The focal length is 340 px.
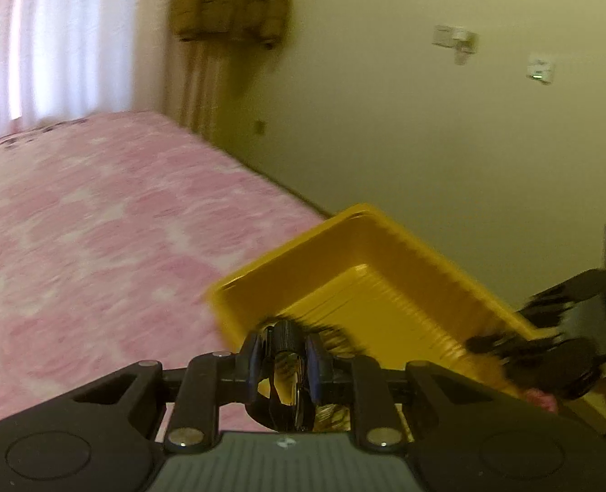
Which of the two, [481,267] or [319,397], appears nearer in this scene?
[319,397]

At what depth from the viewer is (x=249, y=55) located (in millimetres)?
1798

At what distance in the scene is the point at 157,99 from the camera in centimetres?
163.7

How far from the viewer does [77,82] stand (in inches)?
49.61

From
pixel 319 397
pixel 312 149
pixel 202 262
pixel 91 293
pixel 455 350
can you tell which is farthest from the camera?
pixel 312 149

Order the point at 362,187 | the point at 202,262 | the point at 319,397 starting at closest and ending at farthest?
the point at 319,397 → the point at 202,262 → the point at 362,187

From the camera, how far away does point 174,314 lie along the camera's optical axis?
0.35 meters

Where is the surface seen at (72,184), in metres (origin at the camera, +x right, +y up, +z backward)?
(-0.482, 0.136, -0.586)

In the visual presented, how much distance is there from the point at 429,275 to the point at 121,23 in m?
1.80

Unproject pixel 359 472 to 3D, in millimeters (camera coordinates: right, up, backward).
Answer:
(11, -40, -50)

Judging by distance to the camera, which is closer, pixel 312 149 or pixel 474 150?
pixel 474 150

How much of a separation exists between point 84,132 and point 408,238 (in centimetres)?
99.0

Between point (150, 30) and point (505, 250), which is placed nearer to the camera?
point (505, 250)

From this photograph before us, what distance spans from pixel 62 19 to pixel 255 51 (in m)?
1.14

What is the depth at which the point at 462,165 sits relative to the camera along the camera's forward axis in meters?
1.17

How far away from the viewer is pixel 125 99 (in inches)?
59.01

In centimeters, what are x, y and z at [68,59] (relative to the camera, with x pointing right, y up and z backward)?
(-111.3, 91.9, -115.3)

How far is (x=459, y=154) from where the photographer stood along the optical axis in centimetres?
116.7

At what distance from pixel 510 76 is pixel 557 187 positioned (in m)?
0.41

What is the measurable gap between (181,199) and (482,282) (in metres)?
1.17

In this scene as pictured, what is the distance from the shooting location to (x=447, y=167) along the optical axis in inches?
47.88

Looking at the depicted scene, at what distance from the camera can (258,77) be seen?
1.86 m

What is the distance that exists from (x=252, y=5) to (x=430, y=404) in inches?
75.49
